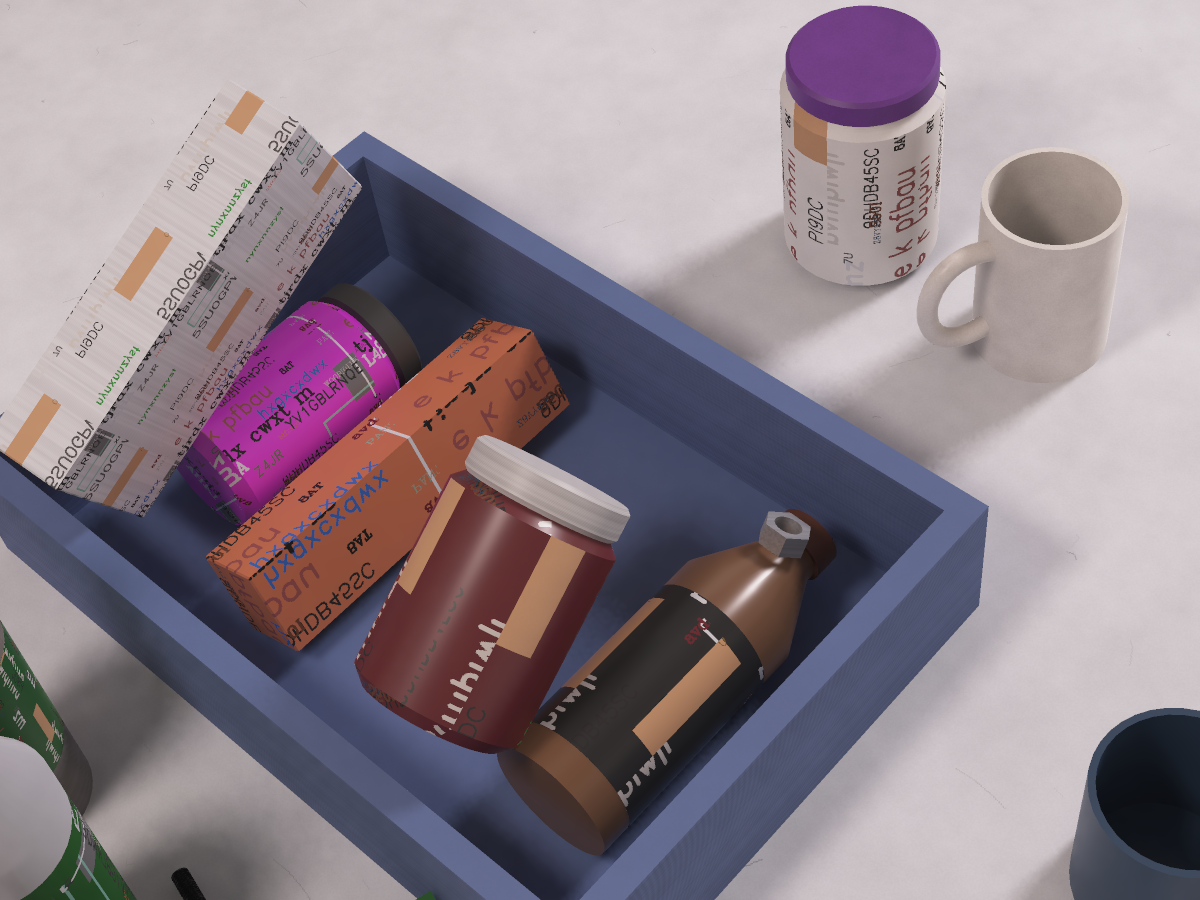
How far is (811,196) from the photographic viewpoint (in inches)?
37.39

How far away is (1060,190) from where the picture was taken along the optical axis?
0.926 metres

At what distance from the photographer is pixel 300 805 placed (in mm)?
841

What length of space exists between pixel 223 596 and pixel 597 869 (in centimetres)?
22.8

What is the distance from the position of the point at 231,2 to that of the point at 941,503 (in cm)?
59.6

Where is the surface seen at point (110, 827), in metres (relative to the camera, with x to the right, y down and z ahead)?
(-0.211, 0.163, 0.844)

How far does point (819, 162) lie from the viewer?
0.928 metres

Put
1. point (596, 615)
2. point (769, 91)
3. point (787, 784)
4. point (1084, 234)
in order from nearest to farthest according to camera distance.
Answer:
1. point (787, 784)
2. point (596, 615)
3. point (1084, 234)
4. point (769, 91)

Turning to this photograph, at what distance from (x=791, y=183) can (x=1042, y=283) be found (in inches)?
5.51

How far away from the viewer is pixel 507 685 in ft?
2.450

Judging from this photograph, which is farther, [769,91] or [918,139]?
[769,91]

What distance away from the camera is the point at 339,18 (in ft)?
3.817

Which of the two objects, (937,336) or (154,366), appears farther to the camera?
(937,336)

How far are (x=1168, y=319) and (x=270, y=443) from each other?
0.438 meters

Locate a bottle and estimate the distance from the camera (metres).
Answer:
(661,689), 0.790 metres

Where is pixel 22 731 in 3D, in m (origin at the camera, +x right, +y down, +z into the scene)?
(-0.232, 0.113, 0.788)

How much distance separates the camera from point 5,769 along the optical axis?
2.235 ft

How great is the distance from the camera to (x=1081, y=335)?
920 millimetres
